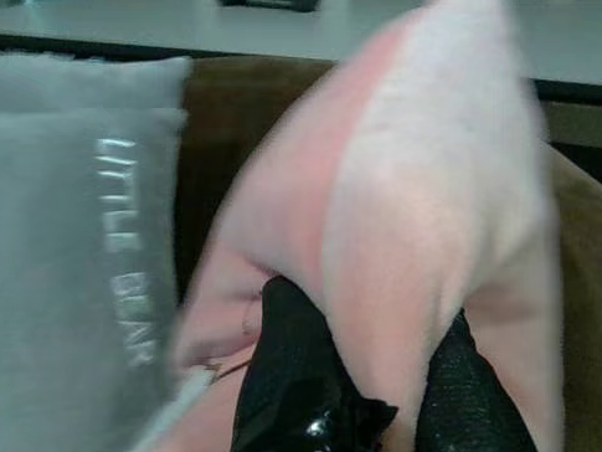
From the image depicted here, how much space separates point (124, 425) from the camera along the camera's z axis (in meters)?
0.340

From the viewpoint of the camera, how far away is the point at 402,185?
0.221 feet

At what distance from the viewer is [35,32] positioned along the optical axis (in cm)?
83.2

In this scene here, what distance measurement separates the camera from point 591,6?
2.738 feet

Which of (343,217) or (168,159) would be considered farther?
(168,159)

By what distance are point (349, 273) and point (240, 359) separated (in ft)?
0.195

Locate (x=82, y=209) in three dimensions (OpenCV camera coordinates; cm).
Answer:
(-14.4, -1.1, 33.6)

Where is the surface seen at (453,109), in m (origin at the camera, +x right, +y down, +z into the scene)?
(0.028, -0.021, 0.091)

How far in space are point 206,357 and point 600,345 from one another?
0.905 feet

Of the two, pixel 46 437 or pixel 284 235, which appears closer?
pixel 284 235

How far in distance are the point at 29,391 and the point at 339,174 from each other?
0.318 metres

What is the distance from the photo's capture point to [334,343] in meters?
0.063

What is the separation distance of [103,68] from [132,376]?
0.267m

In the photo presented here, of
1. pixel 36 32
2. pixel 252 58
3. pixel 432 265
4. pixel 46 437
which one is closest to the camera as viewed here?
pixel 432 265

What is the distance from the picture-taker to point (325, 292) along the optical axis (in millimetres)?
66

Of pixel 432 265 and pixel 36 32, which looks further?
pixel 36 32

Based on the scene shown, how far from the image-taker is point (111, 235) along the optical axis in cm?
34.3

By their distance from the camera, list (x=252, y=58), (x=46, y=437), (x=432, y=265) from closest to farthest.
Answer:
(x=432, y=265) → (x=46, y=437) → (x=252, y=58)

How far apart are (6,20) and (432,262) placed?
1061mm

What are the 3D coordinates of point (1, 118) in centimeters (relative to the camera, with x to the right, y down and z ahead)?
(-19.9, -7.1, 34.3)

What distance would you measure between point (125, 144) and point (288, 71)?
23.0 cm

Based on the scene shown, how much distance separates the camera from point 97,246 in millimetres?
336

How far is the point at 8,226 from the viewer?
322 millimetres
